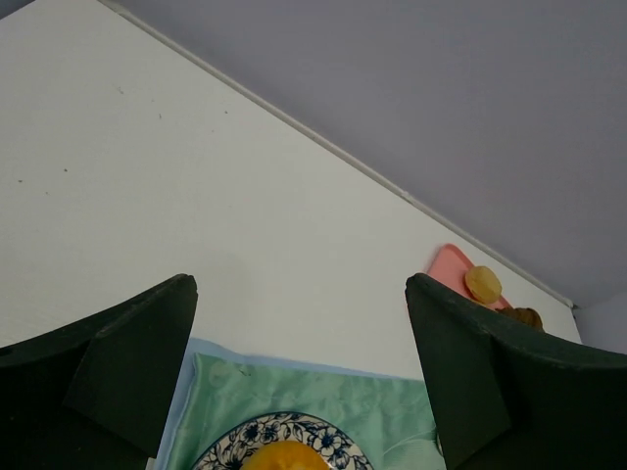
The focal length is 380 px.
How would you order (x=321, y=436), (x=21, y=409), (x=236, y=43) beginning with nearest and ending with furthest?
(x=21, y=409) → (x=321, y=436) → (x=236, y=43)

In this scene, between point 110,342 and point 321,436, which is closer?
point 110,342

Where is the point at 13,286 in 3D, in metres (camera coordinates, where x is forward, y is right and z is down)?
(0.292, -0.233, 0.035)

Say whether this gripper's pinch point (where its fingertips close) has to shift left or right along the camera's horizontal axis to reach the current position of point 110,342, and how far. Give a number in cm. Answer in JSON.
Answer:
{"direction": "left", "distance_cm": 4.2}

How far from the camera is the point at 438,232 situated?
70.9 cm

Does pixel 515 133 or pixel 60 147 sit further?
pixel 515 133

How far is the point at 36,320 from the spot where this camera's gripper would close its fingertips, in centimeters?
25.4

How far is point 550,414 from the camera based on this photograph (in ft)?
0.197

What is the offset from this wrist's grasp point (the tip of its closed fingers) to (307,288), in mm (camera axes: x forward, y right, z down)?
(307, -5, 41)

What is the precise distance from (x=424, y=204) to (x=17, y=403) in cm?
72.9

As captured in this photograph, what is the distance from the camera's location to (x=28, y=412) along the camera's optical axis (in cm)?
6.5

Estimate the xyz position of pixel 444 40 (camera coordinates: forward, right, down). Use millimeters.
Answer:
(519, 175, -273)

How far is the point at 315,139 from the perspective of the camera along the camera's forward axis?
2.137 ft

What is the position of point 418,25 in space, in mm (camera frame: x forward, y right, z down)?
(510, 138, -288)

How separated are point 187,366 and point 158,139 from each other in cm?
26.9

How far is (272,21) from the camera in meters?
0.534

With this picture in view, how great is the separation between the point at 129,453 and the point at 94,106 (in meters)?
0.429

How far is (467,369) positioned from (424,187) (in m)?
0.654

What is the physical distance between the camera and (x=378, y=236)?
59.4 cm

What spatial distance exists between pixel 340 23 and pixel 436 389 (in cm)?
53.1

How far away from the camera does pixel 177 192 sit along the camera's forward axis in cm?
42.3

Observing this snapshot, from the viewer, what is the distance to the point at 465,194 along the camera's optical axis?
0.710m

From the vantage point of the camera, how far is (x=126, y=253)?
0.355 m

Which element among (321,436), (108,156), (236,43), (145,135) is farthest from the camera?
(236,43)

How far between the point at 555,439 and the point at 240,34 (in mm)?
614

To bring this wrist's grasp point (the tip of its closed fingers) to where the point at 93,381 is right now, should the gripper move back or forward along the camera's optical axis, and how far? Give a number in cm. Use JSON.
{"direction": "back", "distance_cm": 6.7}

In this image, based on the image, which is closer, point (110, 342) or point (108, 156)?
point (110, 342)
